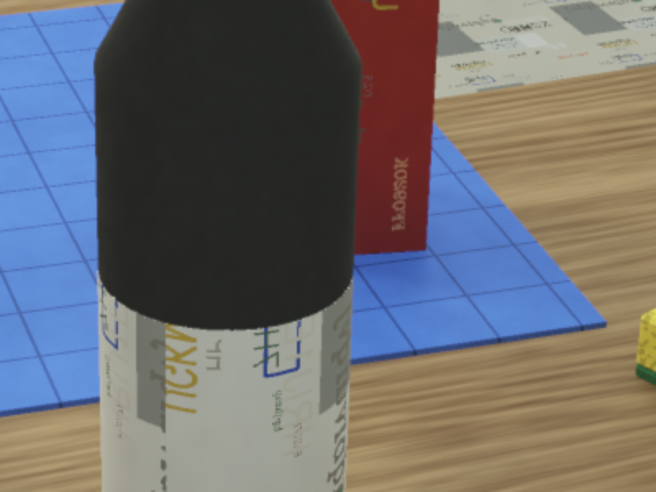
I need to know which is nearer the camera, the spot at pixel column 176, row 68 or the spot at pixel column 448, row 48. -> The spot at pixel column 176, row 68.
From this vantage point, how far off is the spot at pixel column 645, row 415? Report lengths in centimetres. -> 106.3cm.
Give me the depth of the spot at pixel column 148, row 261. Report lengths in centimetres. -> 80.3cm.
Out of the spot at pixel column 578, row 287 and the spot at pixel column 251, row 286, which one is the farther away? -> The spot at pixel column 578, row 287.
